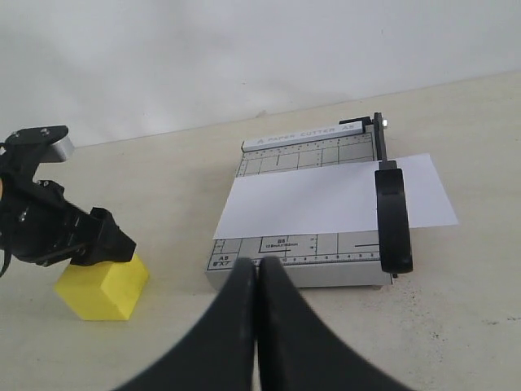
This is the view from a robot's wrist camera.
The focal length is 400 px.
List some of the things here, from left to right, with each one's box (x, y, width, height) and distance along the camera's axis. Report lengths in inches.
paper cutter: [206, 113, 187, 176], 14.2 in
white paper sheet: [214, 154, 244, 85], 16.7 in

